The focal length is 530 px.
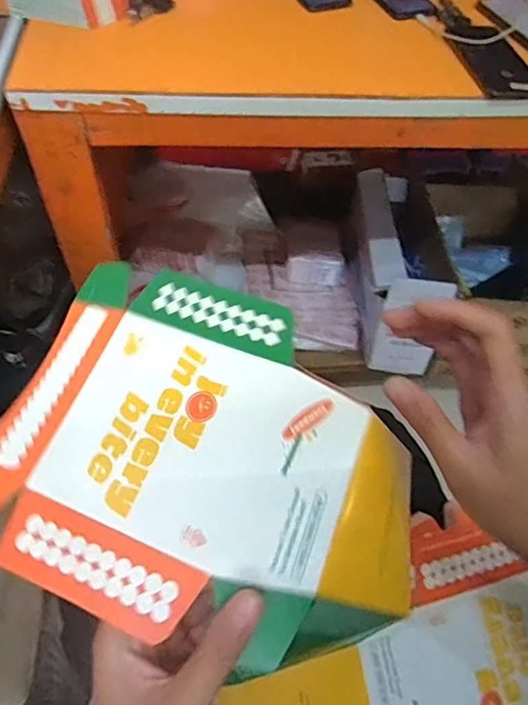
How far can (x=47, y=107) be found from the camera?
0.58 meters

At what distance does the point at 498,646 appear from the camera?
421 mm

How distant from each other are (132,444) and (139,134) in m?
0.48

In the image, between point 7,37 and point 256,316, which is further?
point 7,37

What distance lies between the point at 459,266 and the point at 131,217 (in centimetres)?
89.0

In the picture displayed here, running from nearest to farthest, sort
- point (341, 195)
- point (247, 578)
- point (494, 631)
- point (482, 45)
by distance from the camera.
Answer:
point (247, 578), point (494, 631), point (482, 45), point (341, 195)

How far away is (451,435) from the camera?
278 mm

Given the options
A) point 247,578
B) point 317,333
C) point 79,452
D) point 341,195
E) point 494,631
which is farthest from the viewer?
point 341,195

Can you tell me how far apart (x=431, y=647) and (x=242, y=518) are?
0.752 feet

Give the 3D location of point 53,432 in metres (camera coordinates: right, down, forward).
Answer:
(-0.116, 0.042, 0.297)

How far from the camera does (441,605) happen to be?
1.368 ft

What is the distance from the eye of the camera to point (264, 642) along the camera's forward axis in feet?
0.88

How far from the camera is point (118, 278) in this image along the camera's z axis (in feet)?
1.09

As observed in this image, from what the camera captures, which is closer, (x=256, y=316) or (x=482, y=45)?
(x=256, y=316)

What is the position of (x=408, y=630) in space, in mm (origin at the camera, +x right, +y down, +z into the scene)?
(101, 192, 412)

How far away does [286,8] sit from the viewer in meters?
0.73

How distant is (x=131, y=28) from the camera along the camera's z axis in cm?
66.7

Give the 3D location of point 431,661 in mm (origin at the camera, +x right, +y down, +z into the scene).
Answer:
(117, 211, 411)

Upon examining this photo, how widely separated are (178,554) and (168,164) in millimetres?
1329

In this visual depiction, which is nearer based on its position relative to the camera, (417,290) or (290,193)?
(417,290)

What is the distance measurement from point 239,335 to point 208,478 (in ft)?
0.26

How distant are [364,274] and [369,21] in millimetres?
543

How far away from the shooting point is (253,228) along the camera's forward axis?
1417 mm
